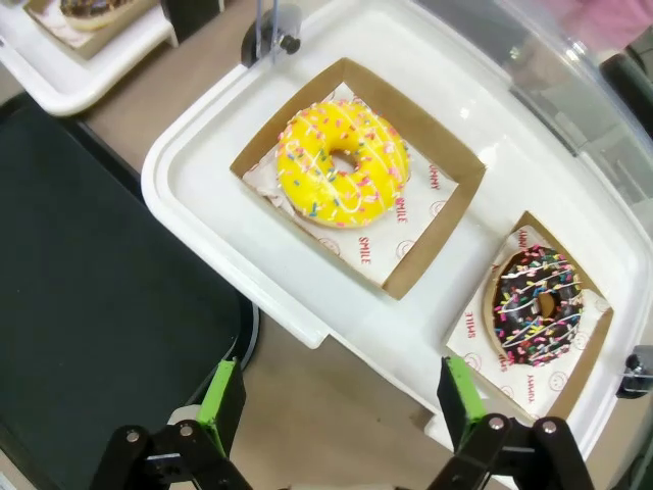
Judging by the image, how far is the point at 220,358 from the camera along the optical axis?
0.799 feet

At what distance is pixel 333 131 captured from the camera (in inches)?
9.49

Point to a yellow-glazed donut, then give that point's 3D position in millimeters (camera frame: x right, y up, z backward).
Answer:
(344, 164), at (13, 64, -262)

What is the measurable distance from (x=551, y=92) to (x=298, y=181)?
254 mm

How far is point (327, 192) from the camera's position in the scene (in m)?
0.236

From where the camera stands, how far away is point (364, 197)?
0.787 ft

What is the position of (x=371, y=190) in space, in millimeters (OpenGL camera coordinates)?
(30, 41, -241)

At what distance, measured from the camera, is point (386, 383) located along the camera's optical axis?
0.258m

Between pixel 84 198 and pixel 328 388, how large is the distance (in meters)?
0.239

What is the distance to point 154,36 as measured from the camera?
251 mm

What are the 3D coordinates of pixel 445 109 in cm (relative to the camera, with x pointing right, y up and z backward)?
(10.7, 12.9, -30.3)

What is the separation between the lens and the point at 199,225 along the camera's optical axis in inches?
9.35

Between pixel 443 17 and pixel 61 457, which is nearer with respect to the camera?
pixel 61 457

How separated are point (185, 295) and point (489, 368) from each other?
9.40 inches

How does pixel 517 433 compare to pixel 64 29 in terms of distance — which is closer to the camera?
pixel 517 433

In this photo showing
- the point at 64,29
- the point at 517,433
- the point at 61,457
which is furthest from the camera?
the point at 64,29

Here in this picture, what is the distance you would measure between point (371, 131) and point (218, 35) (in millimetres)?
182

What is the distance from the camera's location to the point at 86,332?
23.1 centimetres
